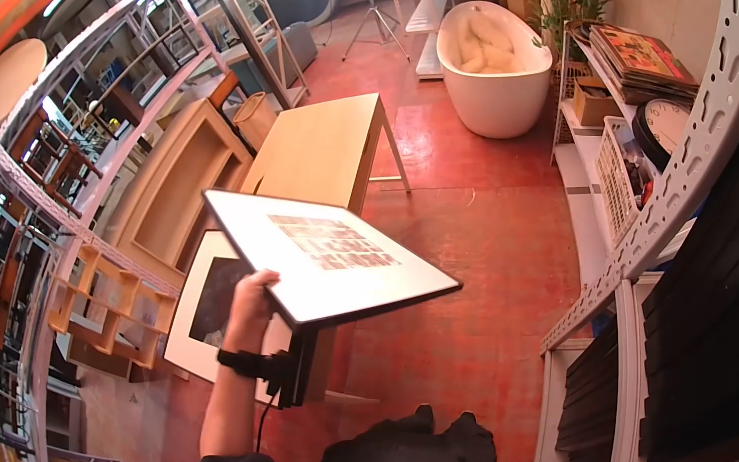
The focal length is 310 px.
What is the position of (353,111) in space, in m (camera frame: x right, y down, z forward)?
(-0.077, -0.530, 1.305)

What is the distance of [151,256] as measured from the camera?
69.43 inches

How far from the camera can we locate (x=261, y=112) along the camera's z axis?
8.005 ft

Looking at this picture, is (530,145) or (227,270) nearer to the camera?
(227,270)

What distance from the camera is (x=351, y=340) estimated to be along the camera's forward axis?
1542mm

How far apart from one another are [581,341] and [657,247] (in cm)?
102.9

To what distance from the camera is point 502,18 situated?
1882 millimetres

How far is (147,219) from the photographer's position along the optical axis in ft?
5.728

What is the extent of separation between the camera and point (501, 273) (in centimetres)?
149.3

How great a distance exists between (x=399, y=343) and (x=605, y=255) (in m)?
1.005

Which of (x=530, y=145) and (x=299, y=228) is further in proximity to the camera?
(x=530, y=145)

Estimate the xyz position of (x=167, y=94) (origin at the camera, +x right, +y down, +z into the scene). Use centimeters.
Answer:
(-153.1, -100.4, 177.1)

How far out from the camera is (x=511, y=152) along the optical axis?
1.849 meters

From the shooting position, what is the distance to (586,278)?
1.064 meters

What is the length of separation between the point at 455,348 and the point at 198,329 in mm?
1094

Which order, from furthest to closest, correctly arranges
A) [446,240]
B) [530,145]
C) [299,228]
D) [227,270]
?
[530,145]
[446,240]
[227,270]
[299,228]

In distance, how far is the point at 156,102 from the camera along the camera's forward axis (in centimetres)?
175.2

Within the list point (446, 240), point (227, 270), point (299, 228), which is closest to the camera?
point (299, 228)

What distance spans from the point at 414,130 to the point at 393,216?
0.767 metres

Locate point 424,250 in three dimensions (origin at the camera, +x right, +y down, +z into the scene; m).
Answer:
(0.303, 0.107, 1.675)

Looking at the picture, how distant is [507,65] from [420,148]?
3.555 ft

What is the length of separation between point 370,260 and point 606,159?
3.362 feet
